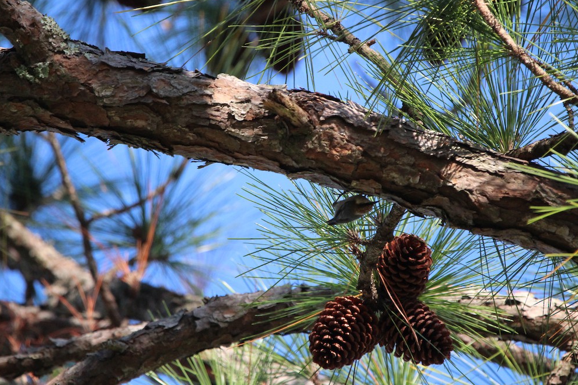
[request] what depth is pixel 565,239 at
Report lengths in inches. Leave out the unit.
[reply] 37.3
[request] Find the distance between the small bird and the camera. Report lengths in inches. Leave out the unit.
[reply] 39.8
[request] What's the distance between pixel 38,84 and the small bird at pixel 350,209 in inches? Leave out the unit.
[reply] 14.0
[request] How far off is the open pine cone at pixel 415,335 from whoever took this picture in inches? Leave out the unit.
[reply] 41.5
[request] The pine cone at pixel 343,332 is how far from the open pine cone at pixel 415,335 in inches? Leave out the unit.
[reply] 3.3
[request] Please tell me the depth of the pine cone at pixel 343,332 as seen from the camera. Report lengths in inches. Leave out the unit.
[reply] 41.2
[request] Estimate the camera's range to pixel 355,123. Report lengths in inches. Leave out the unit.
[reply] 39.3
